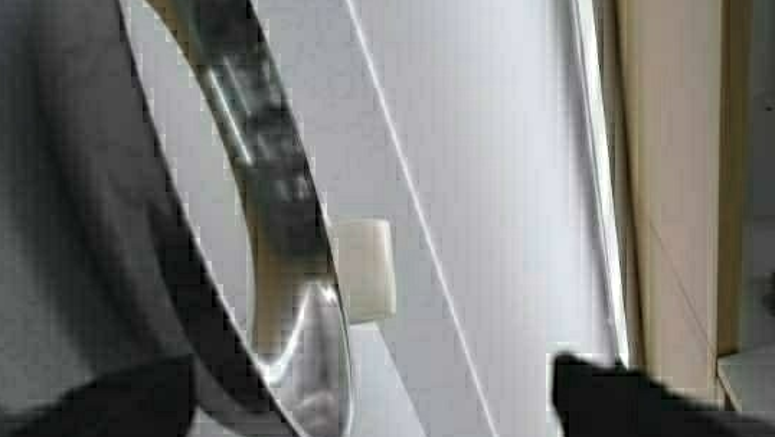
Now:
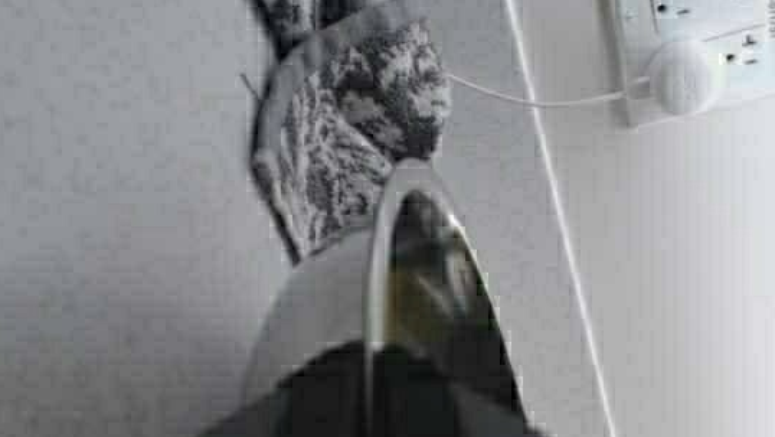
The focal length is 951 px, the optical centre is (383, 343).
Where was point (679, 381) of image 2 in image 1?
[433, 104]
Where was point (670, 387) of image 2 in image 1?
[427, 109]
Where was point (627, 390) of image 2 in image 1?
[392, 113]
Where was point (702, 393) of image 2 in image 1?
[454, 114]
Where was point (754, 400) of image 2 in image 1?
[496, 117]
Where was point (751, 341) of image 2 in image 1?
[485, 63]
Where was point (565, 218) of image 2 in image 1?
out of view
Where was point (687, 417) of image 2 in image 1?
[445, 137]
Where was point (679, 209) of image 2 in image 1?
out of view
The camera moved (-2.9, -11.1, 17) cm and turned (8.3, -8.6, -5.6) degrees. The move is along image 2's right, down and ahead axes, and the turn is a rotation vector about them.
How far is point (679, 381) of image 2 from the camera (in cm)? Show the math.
Same point in image 1: (433, 104)
Lens distortion: small
With the camera's turn undone = (433, 104) rotated by (-8.3, 8.6, 5.6) degrees = (592, 256)
Disparity in y = 256 − 381 = -125 px
Pixels from centre = 256 − 343 = -87 px
Depth = (focal length × move down − pixels from centre × move ahead) / disparity = (951 × (-11.1) − (-87) × 17) / (-125) = (-10556.1 − (-1479)) / (-125) = -9077.1 / (-125) = 72.6 cm
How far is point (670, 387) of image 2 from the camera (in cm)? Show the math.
Same point in image 1: (427, 109)
Lens distortion: small
With the camera's turn undone = (427, 109) rotated by (-8.3, 8.6, 5.6) degrees = (585, 260)
Disparity in y = 260 − 387 = -127 px
Pixels from centre = 260 − 343 = -83 px
Depth = (focal length × move down − pixels from centre × move ahead) / disparity = (951 × (-11.1) − (-83) × 17) / (-127) = (-10556.1 − (-1411)) / (-127) = -9145.1 / (-127) = 72.0 cm
